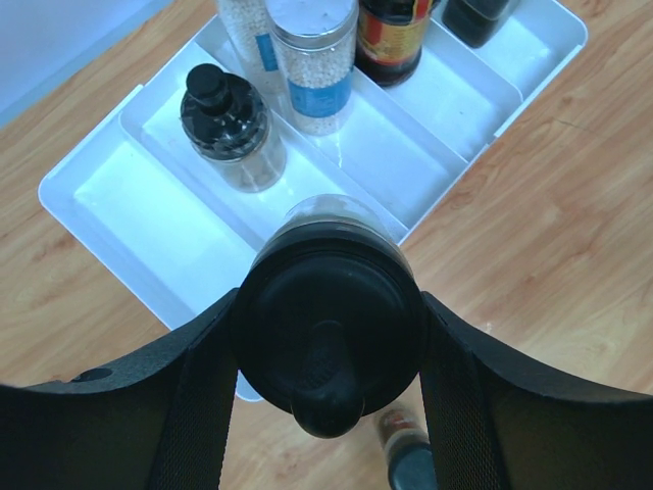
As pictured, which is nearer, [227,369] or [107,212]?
[227,369]

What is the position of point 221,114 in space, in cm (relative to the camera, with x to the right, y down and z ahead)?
(-7.4, -8.8, 26.3)

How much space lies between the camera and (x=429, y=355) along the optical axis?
123mm

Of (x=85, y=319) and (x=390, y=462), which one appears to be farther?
(x=85, y=319)

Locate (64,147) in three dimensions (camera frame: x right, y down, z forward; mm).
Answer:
(-266, -100, 390)

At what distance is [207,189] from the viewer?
377 millimetres

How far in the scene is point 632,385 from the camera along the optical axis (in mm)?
360

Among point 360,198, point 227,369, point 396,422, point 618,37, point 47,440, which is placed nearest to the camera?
point 47,440

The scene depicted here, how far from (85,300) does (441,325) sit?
14.76 inches

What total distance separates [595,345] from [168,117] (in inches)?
18.06

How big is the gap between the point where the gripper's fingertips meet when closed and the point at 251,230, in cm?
24.0

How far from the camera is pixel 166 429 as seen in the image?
7.6 centimetres

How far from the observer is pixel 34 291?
1.230 feet

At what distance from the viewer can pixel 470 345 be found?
9.3 centimetres

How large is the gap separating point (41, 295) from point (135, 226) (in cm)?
11.1

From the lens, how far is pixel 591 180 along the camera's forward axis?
381 mm

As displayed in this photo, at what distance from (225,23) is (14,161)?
26.4 centimetres

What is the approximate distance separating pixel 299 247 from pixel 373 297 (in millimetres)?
26

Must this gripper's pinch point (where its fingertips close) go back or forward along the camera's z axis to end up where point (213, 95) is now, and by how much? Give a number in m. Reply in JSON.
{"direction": "forward", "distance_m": 0.096}

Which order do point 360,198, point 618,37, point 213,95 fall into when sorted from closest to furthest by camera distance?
point 213,95 < point 360,198 < point 618,37

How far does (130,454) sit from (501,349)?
0.256ft

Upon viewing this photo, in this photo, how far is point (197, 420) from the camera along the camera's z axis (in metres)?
0.093

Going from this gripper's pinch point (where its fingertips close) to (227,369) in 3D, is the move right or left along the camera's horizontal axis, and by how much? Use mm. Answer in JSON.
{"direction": "left", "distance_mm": 30}

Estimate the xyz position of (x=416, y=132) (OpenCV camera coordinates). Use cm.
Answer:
(7.7, -10.7, 36.9)

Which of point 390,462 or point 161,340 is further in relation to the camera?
point 390,462

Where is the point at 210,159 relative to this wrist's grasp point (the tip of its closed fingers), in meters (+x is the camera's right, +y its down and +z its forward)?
(-0.089, -0.085, 0.143)

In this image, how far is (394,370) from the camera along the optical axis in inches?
4.83
